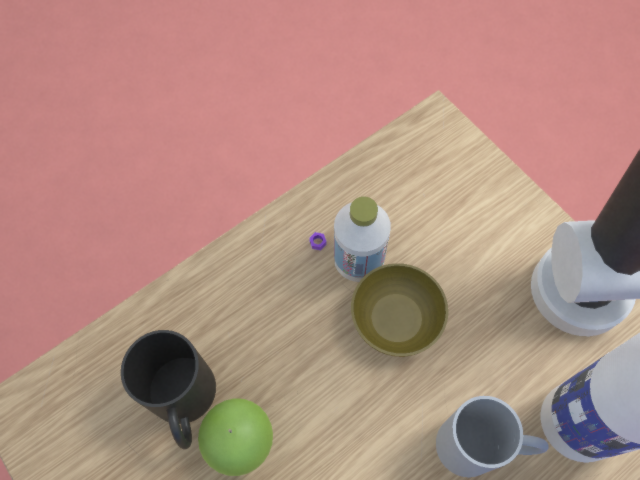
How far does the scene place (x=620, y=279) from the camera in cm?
66.4

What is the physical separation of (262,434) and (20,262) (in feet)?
3.954

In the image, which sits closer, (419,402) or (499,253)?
(419,402)

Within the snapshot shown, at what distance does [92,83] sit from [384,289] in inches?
55.28

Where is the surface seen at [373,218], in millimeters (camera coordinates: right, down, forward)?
(57, -23, 689)

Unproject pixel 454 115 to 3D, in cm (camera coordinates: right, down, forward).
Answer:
(18.8, -17.4, 90.4)

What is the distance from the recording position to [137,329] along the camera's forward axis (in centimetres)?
78.4

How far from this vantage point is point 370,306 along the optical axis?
0.784m

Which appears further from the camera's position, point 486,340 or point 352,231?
point 486,340

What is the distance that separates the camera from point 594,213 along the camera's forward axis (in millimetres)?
1672

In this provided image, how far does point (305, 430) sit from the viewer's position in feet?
2.402

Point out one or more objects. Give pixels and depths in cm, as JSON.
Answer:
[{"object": "bowl", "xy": [399, 309], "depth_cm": 78.5}, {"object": "bottle", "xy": [360, 238], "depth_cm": 71.0}]

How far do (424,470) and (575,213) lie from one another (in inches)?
45.27

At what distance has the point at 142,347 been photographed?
2.239 ft

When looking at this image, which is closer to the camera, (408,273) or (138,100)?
(408,273)

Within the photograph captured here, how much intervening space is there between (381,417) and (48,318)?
1.117 m

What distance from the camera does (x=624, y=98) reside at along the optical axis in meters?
1.818

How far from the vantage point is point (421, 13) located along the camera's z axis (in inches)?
77.09
